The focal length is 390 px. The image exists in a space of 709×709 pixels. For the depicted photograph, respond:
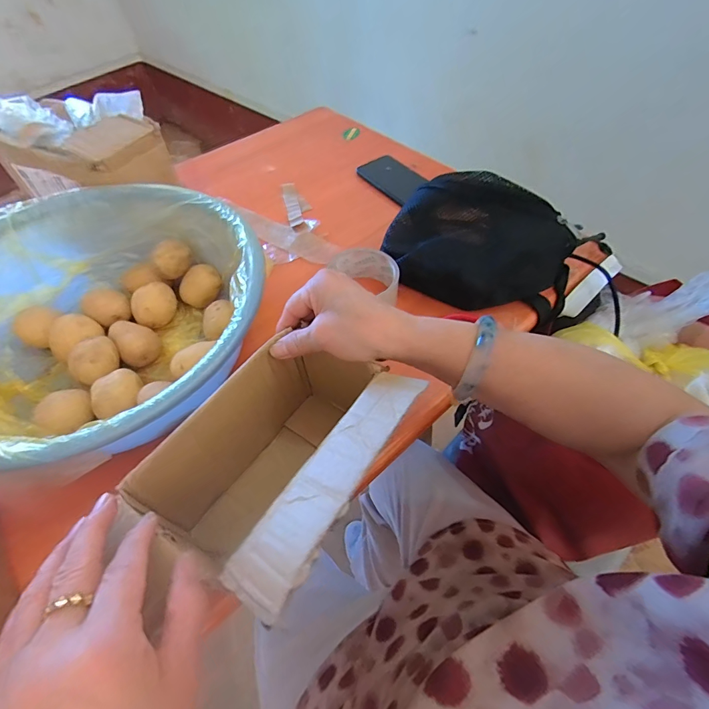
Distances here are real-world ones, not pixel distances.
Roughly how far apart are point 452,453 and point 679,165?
0.49m

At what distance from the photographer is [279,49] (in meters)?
1.41

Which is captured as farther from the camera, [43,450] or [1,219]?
[1,219]

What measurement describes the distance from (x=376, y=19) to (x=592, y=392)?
1.28 meters

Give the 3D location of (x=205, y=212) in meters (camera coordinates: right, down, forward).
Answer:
(-0.169, -0.162, 0.447)

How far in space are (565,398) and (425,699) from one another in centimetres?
21.7

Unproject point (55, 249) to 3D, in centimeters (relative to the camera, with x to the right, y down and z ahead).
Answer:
(-34.9, -12.2, 45.7)

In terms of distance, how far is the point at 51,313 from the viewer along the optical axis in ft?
1.46

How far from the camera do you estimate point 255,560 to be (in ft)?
0.72

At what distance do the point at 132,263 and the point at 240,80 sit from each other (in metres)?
1.46

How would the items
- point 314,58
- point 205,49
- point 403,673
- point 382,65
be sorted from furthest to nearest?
point 205,49 → point 314,58 → point 382,65 → point 403,673

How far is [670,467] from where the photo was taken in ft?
0.81

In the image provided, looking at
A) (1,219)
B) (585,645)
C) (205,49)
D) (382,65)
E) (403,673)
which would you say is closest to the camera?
(585,645)

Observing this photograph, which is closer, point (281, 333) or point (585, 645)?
point (585, 645)

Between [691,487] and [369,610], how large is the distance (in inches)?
14.42

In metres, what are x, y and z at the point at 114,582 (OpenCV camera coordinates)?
(-0.118, 0.112, 0.193)

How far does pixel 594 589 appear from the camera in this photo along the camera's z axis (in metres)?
0.23

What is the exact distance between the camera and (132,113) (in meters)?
0.50

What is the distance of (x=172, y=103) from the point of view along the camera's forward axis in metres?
1.82

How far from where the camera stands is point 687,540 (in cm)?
22.8

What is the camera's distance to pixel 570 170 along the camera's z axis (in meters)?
0.79

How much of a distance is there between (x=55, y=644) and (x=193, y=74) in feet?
6.79

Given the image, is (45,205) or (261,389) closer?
(261,389)
